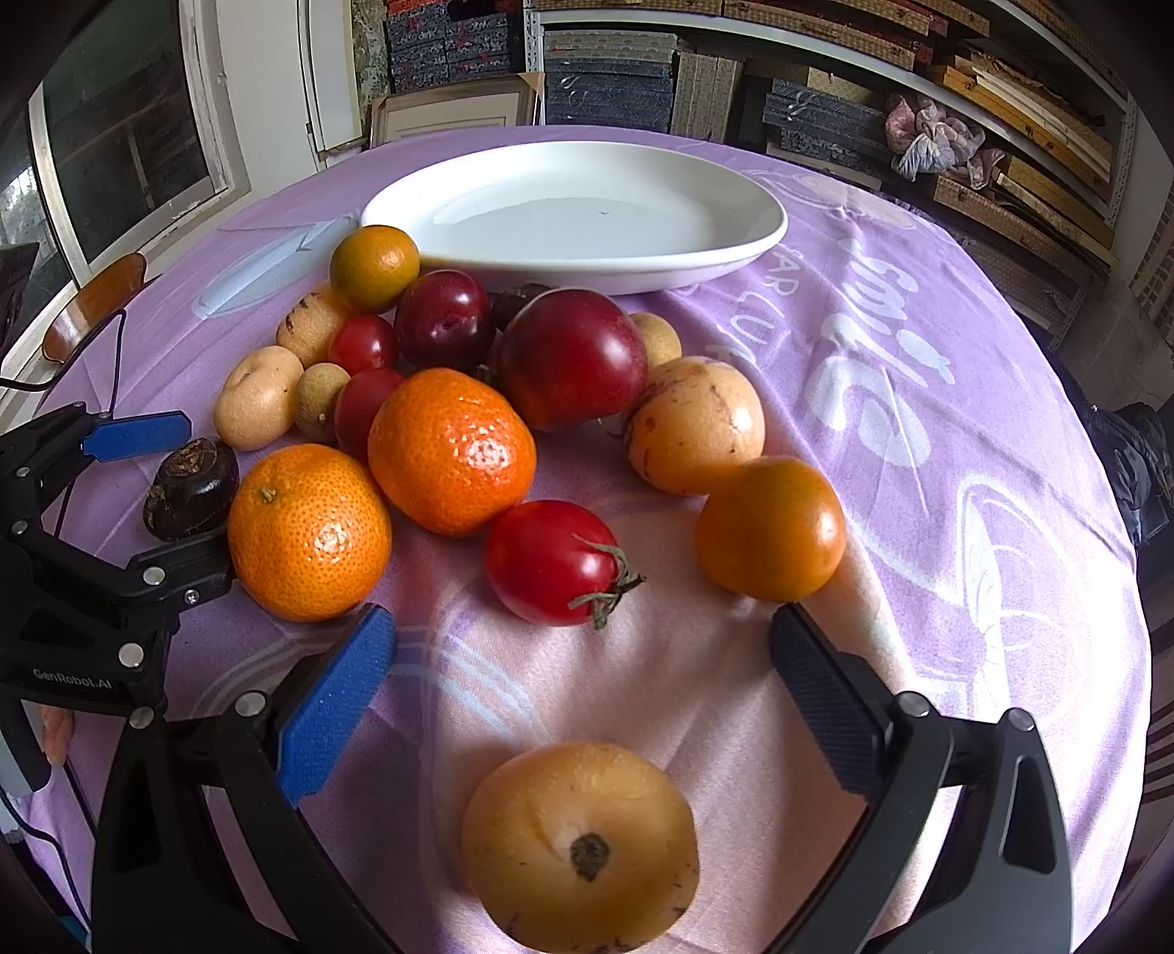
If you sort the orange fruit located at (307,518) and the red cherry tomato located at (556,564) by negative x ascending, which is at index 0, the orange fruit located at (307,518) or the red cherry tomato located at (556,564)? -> The red cherry tomato.
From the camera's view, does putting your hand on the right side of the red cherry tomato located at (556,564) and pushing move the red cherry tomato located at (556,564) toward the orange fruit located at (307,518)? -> Yes.
